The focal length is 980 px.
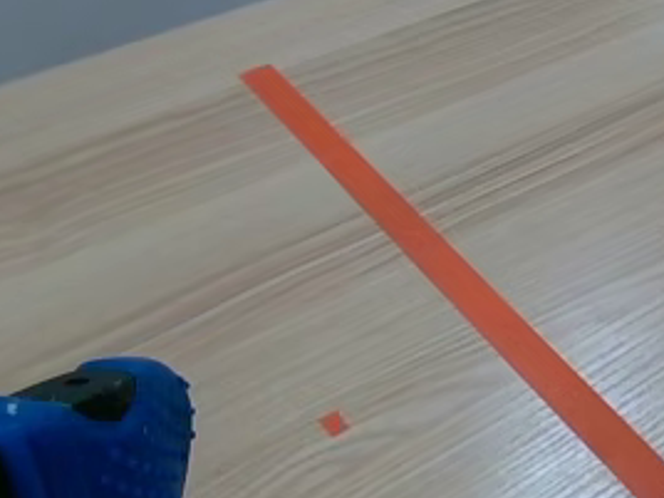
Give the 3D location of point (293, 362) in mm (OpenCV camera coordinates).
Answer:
(-15, 47, 403)

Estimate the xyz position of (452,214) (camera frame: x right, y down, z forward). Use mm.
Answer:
(57, -16, 462)

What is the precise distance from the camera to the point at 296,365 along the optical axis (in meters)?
0.40

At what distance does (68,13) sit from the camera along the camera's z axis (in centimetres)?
148.8

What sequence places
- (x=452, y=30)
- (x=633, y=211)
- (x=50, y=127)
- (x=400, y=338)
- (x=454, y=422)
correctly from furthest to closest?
(x=452, y=30) → (x=50, y=127) → (x=633, y=211) → (x=400, y=338) → (x=454, y=422)

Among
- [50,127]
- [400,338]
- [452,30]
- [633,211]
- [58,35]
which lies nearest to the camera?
[400,338]

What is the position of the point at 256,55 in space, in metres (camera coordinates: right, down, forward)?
(-0.039, -0.106, 0.571)

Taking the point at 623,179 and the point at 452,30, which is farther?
the point at 452,30

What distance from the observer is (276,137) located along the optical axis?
0.52 meters

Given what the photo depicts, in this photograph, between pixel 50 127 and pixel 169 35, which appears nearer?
pixel 50 127

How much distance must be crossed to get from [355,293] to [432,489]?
0.11 meters

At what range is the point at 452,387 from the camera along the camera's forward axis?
15.18 inches

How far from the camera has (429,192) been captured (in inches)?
18.70

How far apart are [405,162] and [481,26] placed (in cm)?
13.2

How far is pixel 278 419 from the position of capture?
38.3cm

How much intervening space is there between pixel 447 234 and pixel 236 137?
12.9 centimetres

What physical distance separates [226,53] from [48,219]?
0.15 meters

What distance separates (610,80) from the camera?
53.0 cm

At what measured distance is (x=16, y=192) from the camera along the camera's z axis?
49.9 centimetres

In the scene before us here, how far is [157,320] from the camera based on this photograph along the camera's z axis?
16.87 inches

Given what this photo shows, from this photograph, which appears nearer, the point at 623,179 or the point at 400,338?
the point at 400,338

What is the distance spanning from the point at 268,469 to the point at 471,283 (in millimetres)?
124
